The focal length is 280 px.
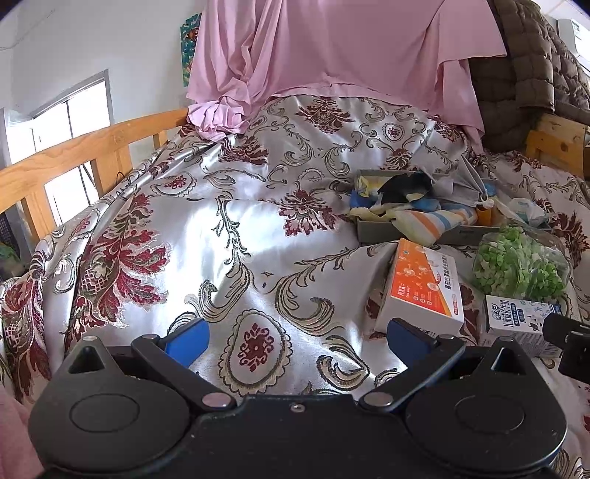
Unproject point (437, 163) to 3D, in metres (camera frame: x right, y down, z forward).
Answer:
(0.353, -0.232, 0.614)

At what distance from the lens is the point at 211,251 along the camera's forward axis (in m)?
0.296

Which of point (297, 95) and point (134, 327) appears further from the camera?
point (297, 95)

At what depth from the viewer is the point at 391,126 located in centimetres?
67.5

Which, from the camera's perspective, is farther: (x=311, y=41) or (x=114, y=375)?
(x=311, y=41)

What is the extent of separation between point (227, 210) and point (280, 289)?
0.113 meters

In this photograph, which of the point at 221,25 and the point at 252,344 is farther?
the point at 221,25

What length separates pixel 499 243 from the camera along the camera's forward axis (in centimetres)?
29.2

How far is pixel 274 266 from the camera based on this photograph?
0.325m

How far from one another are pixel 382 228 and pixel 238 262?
204mm

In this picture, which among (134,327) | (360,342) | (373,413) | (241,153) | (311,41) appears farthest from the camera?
(311,41)

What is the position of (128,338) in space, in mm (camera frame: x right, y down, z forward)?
(-141, 70, 190)

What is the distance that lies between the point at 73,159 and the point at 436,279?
1.914 feet

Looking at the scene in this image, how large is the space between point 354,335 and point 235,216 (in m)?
0.191

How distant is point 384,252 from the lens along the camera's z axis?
32.3 cm

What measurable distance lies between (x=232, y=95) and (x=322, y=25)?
1.530 ft

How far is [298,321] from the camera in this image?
0.863 feet

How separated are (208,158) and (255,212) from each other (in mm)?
232

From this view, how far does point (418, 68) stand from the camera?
0.857 metres

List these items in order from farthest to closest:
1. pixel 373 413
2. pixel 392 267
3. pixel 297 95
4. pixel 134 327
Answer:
pixel 297 95 > pixel 392 267 > pixel 134 327 > pixel 373 413

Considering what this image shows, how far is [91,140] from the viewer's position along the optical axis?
385mm

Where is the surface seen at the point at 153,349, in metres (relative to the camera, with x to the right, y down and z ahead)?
(-0.050, 0.033, 0.082)

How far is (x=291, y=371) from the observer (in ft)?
0.615
